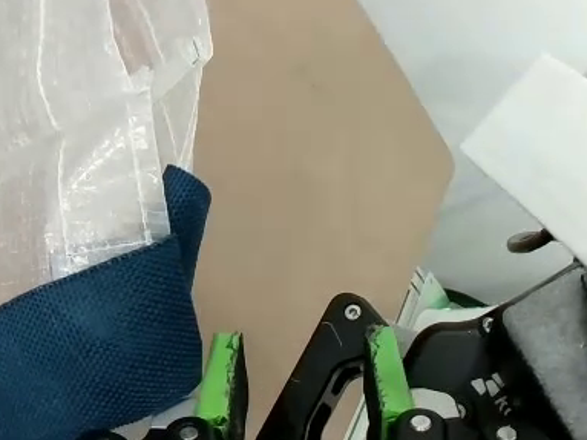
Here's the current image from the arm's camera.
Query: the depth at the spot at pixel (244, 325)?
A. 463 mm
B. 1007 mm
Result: A
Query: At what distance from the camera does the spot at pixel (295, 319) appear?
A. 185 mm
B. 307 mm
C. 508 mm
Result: C
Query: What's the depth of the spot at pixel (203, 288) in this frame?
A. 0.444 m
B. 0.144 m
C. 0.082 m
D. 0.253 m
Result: A
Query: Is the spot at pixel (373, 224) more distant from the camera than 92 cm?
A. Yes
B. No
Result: B
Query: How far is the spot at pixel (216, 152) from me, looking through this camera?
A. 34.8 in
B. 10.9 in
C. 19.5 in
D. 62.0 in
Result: C
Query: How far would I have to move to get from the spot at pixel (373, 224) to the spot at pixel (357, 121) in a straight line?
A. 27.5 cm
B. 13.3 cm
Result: B
